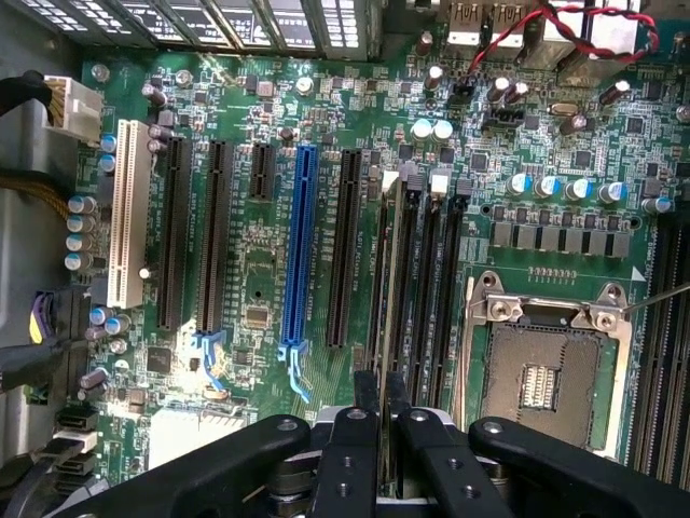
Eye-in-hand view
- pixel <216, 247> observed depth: 194 mm
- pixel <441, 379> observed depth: 194 mm
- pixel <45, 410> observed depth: 206 mm
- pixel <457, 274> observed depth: 195 mm
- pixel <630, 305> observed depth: 190 mm
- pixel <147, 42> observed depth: 195 mm
